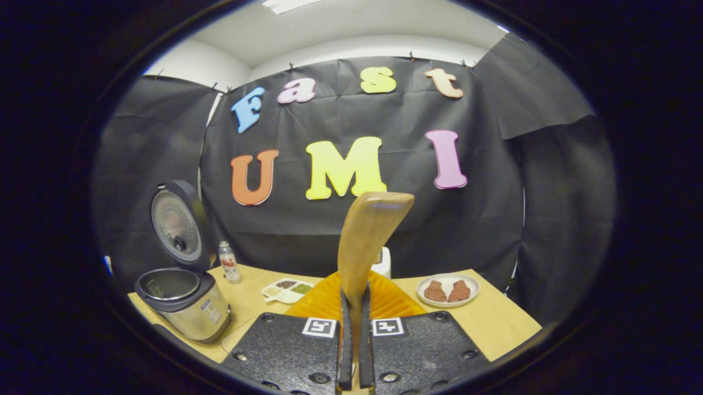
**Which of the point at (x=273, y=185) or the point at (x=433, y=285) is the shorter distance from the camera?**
the point at (x=433, y=285)

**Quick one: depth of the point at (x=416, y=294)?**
18.0 in

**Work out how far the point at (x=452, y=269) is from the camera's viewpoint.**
28.4 in

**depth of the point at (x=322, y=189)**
31.0 in

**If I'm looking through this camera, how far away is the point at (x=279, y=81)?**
33.3 in

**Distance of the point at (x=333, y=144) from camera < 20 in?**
no

